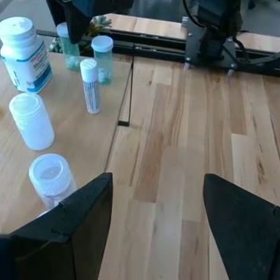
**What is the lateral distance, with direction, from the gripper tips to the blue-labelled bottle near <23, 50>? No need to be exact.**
Left: 148 millimetres

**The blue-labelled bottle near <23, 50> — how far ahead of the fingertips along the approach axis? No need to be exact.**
215 millimetres

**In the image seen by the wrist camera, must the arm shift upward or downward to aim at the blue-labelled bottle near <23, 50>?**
Up

